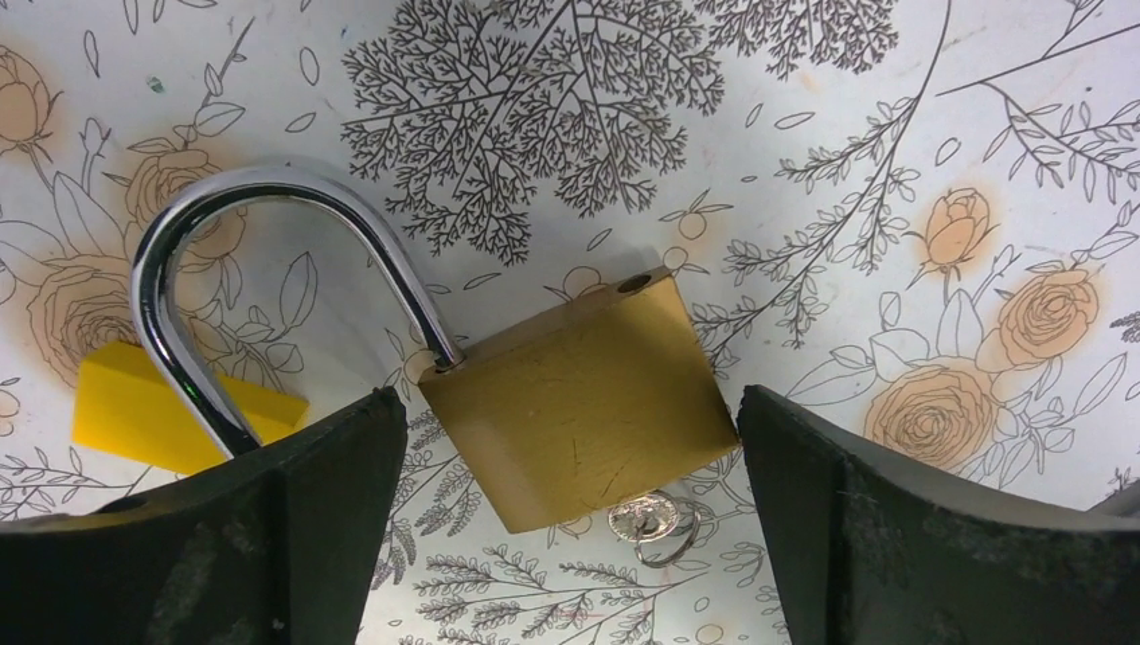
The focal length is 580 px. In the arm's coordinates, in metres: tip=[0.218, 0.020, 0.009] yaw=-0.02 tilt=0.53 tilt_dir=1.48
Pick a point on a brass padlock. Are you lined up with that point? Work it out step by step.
Brass padlock: pixel (577, 395)
Spot straight below the gripper: (572, 400)
Error right in the picture ≈ 0.001 m
Error up in the picture ≈ 0.006 m
Picture right, in the arm's axes = (cos(yaw), sin(yaw)) = (cos(-0.02), sin(-0.02)) = (1.000, -0.020)
Picture up, in the arm's axes = (-sin(yaw), cos(yaw)) = (0.020, 1.000)
Move = error right * picture right + error up * picture up = 0.001 * (1.000, -0.020) + 0.006 * (0.020, 1.000) = (0.001, 0.006) m
Goal = tip + move = (0.218, 0.020) + (0.001, 0.006) = (0.219, 0.026) m
Length of the move = sqrt(0.001^2 + 0.006^2) = 0.006 m
Lined up (within 0.02 m)? 0.006 < 0.02, so yes
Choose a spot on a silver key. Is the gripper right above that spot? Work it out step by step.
Silver key: pixel (651, 519)
Spot straight below the gripper: (572, 400)
Error right in the picture ≈ 0.023 m
Error up in the picture ≈ -0.045 m
Picture right, in the arm's axes = (cos(yaw), sin(yaw)) = (cos(-0.02), sin(-0.02)) = (1.000, -0.020)
Picture up, in the arm's axes = (-sin(yaw), cos(yaw)) = (0.020, 1.000)
Move = error right * picture right + error up * picture up = 0.023 * (1.000, -0.020) + (-0.045) * (0.020, 1.000) = (0.022, -0.045) m
Goal = tip + move = (0.218, 0.020) + (0.022, -0.045) = (0.240, -0.025) m
Length of the move = sqrt(0.022^2 + (-0.045)^2) = 0.050 m
Lined up (within 0.02 m)? 0.050 >= 0.02, so no
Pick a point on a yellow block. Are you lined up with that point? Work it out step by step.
Yellow block: pixel (174, 411)
Spot straight below the gripper: (572, 400)
Error right in the picture ≈ -0.097 m
Error up in the picture ≈ 0.002 m
Picture right, in the arm's axes = (cos(yaw), sin(yaw)) = (cos(-0.02), sin(-0.02)) = (1.000, -0.020)
Picture up, in the arm's axes = (-sin(yaw), cos(yaw)) = (0.020, 1.000)
Move = error right * picture right + error up * picture up = -0.097 * (1.000, -0.020) + 0.002 * (0.020, 1.000) = (-0.097, 0.004) m
Goal = tip + move = (0.218, 0.020) + (-0.097, 0.004) = (0.121, 0.024) m
Length of the move = sqrt((-0.097)^2 + 0.004^2) = 0.097 m
Lined up (within 0.02 m)? 0.097 >= 0.02, so no
